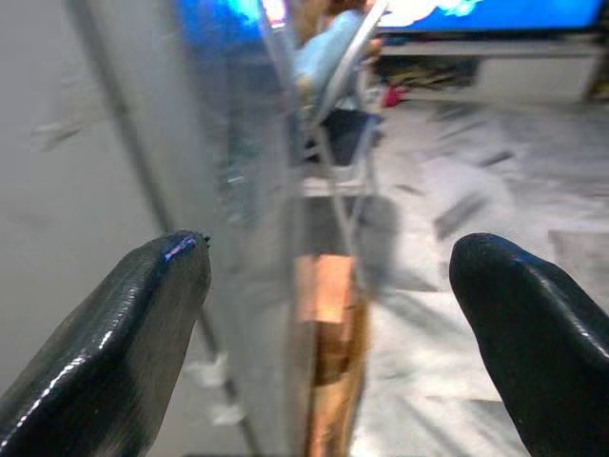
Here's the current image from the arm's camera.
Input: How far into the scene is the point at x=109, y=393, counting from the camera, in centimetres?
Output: About 5.9 centimetres.
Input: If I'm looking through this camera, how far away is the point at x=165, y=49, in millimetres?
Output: About 189 millimetres.
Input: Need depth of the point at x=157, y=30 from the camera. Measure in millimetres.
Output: About 183 millimetres.
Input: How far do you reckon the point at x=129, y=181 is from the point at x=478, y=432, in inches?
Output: About 35.2 inches.
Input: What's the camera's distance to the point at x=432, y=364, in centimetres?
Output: About 94.3 centimetres.
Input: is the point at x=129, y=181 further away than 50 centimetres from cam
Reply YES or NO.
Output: NO.
